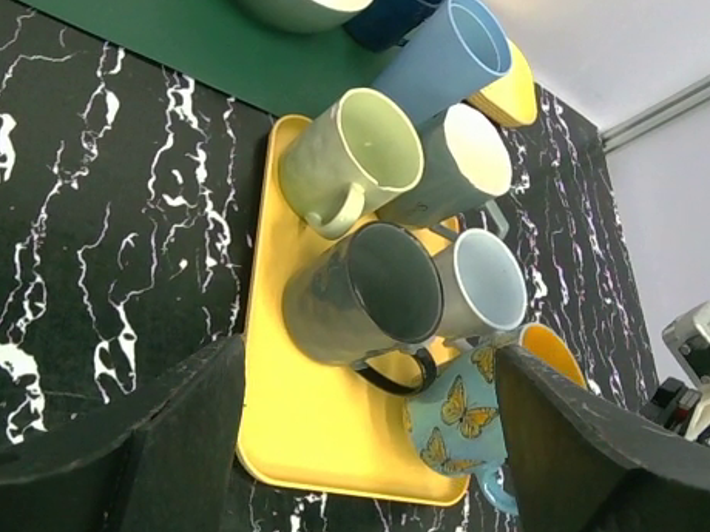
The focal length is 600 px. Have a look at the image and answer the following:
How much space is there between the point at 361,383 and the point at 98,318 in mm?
202

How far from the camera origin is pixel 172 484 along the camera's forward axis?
3.78 inches

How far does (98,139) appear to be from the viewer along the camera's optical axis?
1.348 ft

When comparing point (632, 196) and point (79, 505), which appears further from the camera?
point (632, 196)

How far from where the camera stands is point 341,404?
17.89 inches

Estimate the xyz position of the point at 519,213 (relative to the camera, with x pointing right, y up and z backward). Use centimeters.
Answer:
(20.2, 6.4, -73.0)

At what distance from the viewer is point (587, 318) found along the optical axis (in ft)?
2.443

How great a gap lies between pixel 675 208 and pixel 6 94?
2.937ft

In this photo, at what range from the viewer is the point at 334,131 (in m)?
0.433

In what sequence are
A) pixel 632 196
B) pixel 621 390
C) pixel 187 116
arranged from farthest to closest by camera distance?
pixel 632 196, pixel 621 390, pixel 187 116

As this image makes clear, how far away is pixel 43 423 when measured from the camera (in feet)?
1.079

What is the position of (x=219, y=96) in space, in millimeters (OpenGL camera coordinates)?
(-108, 137, -493)

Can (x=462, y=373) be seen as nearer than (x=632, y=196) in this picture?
Yes

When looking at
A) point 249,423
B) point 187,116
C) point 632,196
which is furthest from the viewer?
point 632,196

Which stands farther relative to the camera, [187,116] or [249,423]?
[187,116]

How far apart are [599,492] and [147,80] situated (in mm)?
451

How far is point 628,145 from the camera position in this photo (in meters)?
1.012

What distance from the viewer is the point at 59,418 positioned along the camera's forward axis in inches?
13.16

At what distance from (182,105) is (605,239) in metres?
0.642

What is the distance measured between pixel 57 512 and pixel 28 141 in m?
0.375

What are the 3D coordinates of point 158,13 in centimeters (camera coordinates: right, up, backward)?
(-15.4, 19.8, -48.1)

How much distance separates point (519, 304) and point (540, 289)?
0.227 meters

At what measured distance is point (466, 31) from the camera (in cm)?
56.6
